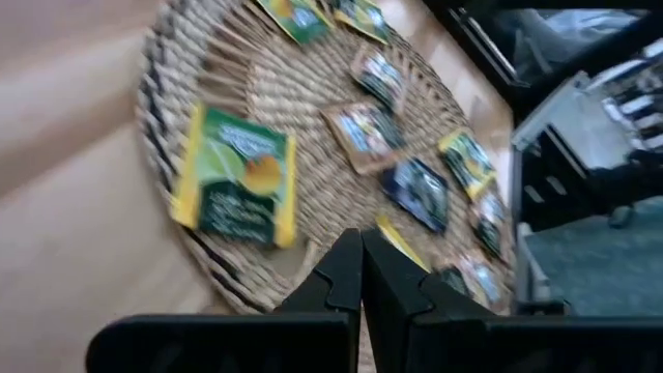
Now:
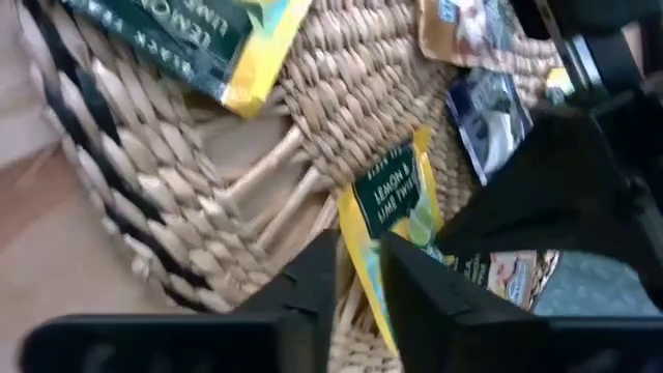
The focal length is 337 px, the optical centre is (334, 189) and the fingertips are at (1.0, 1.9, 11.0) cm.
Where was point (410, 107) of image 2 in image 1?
[365, 202]
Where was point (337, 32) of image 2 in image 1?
[311, 184]
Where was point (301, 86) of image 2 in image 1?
[307, 220]
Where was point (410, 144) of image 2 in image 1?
[377, 225]
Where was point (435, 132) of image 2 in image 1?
[385, 209]
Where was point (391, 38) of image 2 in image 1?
[338, 173]
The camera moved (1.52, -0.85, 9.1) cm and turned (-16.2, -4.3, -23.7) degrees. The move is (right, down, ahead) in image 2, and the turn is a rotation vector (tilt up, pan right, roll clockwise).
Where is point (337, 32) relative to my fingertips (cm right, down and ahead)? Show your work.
In image 1: (311, 184)
Lens distortion: small
With the camera's turn undone = (311, 184) rotated by (16.2, 4.3, 23.7) degrees = (360, 84)
Disparity in y = 84 - 32 = 52 px
Pixels from centre = 84 - 189 = -105 px
Depth = (focal length * move down - pixels from centre * move ahead) / disparity = (337 * (-0.85) - (-105) * 9.1) / 52 = (-286.45 - (-955.5)) / 52 = 669.05 / 52 = 12.9 cm
Right of the camera = (x - centre x) * depth / focal length = (337 - 334) * 12.9 / 337 = 0.1 cm
Down from the camera = (y - centre y) * depth / focal length = (32 - 189) * 12.9 / 337 = -6.0 cm
From the fingertips = (right, down, depth) - fingertips = (0.1, -6.0, 12.9) - (1.0, 1.9, 11.0) = (-0.9, -7.9, 1.9) cm
Would closing now pinch that exact spot? no
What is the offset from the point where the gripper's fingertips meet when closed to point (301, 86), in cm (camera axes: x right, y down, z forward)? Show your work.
In image 1: (307, 220)
Lens distortion: small
With the camera's turn undone = (307, 220) rotated by (16.2, 4.3, 23.7) degrees = (341, 118)
Disparity in x = 341 - 301 = 40 px
Pixels from centre = 341 - 334 = 7 px
Depth = (focal length * move right - pixels from centre * move ahead) / disparity = (337 * 1.52 - 7 * 9.1) / 40 = (512.24 - 63.7) / 40 = 448.54 / 40 = 11.2 cm
Right of the camera = (x - centre x) * depth / focal length = (301 - 334) * 11.2 / 337 = -1.1 cm
Down from the camera = (y - centre y) * depth / focal length = (86 - 189) * 11.2 / 337 = -3.4 cm
From the fingertips = (right, down, depth) - fingertips = (-1.1, -3.4, 11.2) - (1.0, 1.9, 11.0) = (-2.1, -5.3, 0.2) cm
Would closing now pinch that exact spot? no
